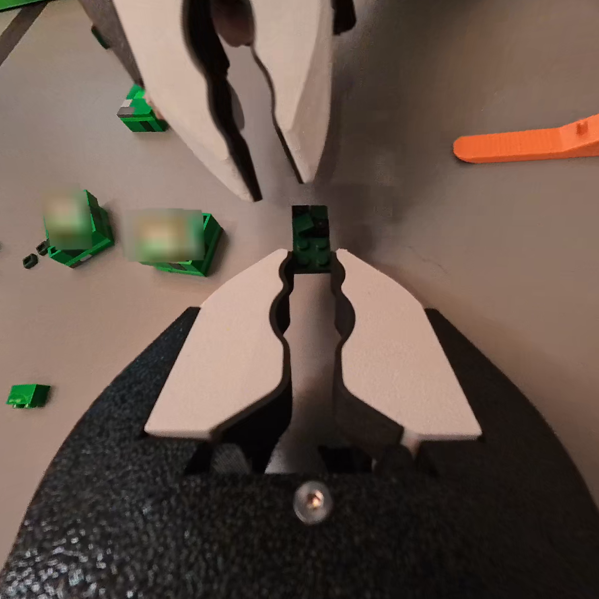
in the picture how much farther away the surface at <49, 288> is than the surface at <446, 411>
[inches] About 5.7 in.
in the picture how much farther away the surface at <440, 62> is than the surface at <108, 555>
[inches] About 5.8 in.
in the picture how much farther away the surface at <81, 265> is than the surface at <312, 362>
[inches] About 2.5 in.
How far away from the viewer does the surface at <377, 67> sit (inches)? About 8.1 in.
Give an estimate of the distance between the surface at <108, 555> and the surface at <81, 265>. [inches] About 8.3 in.
